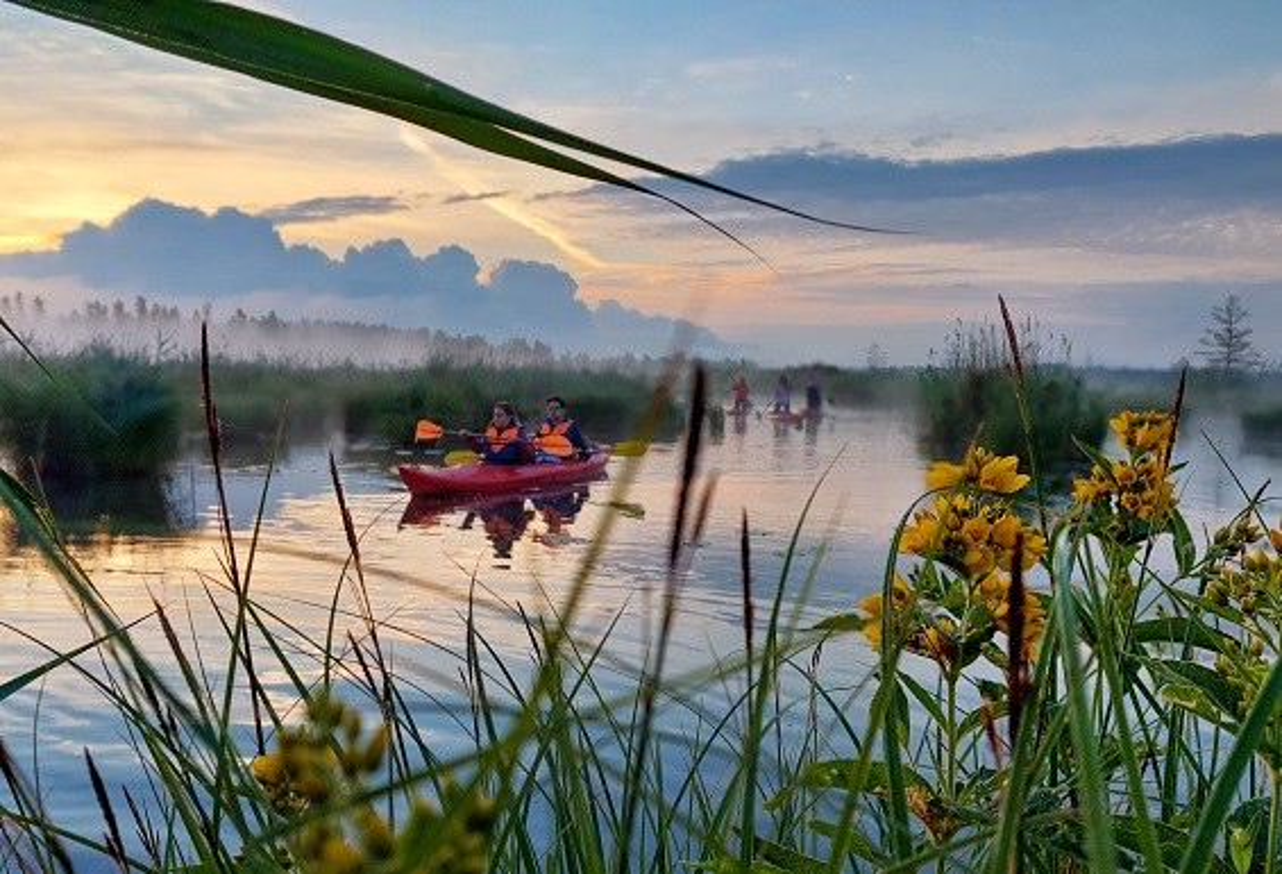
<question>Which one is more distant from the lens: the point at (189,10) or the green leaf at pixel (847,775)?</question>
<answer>The green leaf at pixel (847,775) is further.</answer>
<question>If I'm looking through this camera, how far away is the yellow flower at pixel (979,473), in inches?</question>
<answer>37.9in, roughly.</answer>
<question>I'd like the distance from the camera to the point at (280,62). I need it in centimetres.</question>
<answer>I'd estimate 58.2cm.</answer>
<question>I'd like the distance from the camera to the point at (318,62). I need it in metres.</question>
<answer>About 0.582m.</answer>
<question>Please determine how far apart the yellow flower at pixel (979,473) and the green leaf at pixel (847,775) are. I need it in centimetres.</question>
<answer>I get 15.8cm.</answer>
